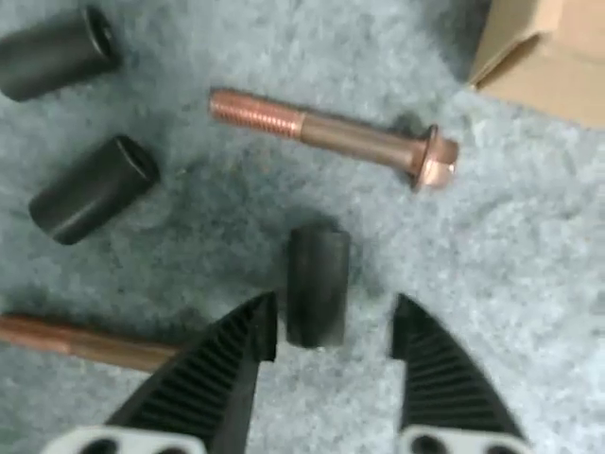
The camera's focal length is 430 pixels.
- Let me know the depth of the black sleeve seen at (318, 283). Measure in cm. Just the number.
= 12
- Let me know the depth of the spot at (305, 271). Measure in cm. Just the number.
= 12
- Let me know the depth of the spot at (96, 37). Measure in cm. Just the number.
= 12
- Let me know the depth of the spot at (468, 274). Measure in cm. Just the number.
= 13
